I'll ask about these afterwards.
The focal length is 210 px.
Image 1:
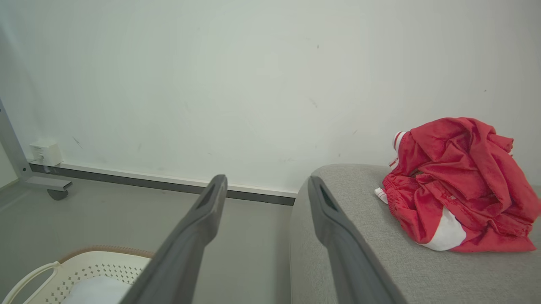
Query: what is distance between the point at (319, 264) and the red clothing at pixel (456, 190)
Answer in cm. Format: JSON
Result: {"value_cm": 22.0}
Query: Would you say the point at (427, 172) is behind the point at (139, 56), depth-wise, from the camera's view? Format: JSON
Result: {"value": false}
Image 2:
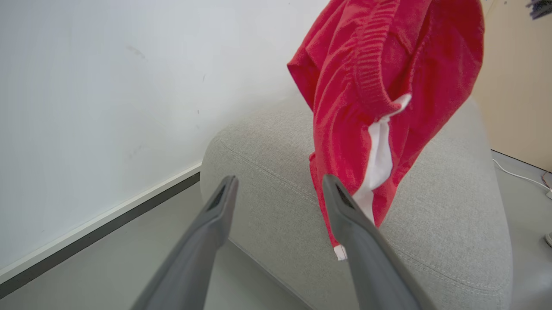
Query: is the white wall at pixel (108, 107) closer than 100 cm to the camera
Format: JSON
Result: {"value": true}
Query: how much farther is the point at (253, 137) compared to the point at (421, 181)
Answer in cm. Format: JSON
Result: {"value_cm": 7.0}
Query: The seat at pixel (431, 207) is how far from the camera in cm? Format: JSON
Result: {"value_cm": 29.8}
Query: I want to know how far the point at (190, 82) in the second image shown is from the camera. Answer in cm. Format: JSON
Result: {"value_cm": 56.0}
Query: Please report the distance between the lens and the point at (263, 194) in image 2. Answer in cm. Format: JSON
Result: {"value_cm": 34.9}
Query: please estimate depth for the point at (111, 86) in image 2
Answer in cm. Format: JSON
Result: {"value_cm": 41.9}
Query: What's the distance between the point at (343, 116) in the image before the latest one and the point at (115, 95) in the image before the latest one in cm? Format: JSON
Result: {"value_cm": 78.2}
